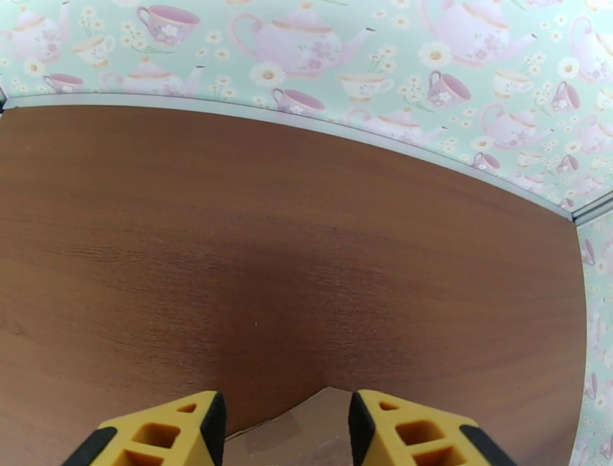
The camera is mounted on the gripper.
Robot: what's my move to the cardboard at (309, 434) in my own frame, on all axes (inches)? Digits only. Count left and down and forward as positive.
-0.7, 7.8, 3.7
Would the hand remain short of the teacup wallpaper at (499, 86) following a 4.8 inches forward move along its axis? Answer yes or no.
Yes.
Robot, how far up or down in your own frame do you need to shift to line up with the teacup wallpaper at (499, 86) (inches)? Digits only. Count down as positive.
-4.6
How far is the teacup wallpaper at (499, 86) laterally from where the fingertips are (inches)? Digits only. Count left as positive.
-9.9
